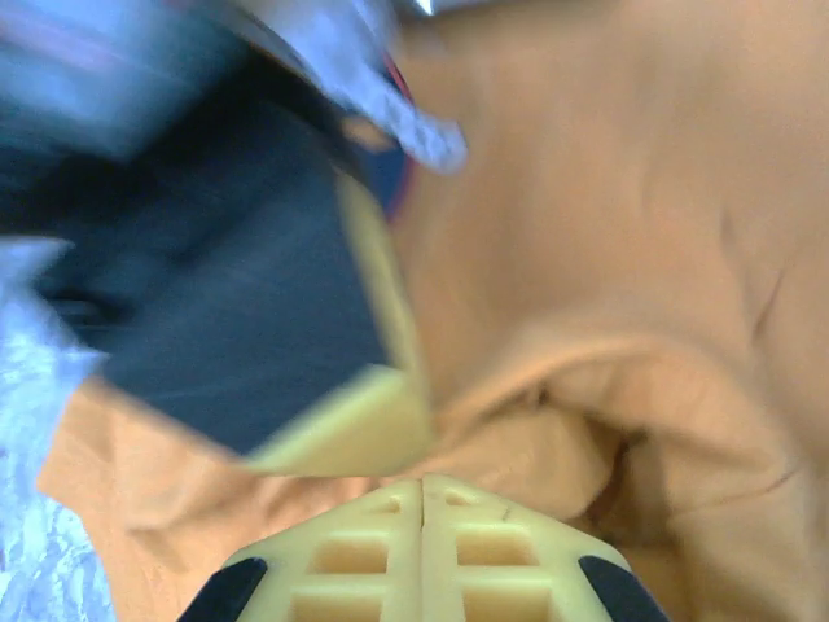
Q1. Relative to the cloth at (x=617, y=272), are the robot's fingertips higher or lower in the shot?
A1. lower

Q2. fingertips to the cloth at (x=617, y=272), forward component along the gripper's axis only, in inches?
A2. 4.4 inches

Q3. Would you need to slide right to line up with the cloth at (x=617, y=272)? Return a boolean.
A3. true

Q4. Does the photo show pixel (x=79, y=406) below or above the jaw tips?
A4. above

